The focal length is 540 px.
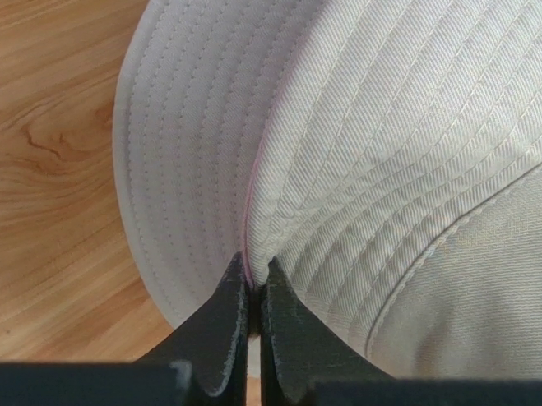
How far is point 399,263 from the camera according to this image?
14.7 centimetres

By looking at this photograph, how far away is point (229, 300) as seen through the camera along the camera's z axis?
0.11 m

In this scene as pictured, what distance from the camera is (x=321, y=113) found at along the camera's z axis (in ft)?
0.43

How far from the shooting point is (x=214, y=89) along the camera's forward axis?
0.15 meters

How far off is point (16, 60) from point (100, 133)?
60mm

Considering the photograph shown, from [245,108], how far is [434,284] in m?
0.07

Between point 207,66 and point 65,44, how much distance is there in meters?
0.19

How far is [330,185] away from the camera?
139 mm

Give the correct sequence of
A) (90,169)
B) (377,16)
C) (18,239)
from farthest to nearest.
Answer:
(90,169) → (18,239) → (377,16)

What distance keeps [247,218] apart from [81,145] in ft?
0.66

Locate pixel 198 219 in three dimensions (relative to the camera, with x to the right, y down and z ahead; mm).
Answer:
(-21, 5, 154)

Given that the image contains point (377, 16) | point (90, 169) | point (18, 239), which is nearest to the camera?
point (377, 16)

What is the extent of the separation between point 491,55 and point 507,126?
0.063 ft

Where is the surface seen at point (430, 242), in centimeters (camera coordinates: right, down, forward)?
(4.3, 1.1, 14.7)

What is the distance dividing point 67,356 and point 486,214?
23.0 cm

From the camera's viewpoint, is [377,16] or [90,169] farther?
[90,169]

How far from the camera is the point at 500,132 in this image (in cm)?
14.2

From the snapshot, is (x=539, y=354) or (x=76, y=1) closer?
(x=539, y=354)

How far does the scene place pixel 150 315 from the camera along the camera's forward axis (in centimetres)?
30.6

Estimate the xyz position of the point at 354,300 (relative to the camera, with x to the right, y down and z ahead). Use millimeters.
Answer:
(23, 27, 148)

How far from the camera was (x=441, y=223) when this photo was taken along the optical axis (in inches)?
5.77

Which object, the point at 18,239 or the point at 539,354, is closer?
the point at 539,354

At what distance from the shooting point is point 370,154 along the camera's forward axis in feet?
0.46
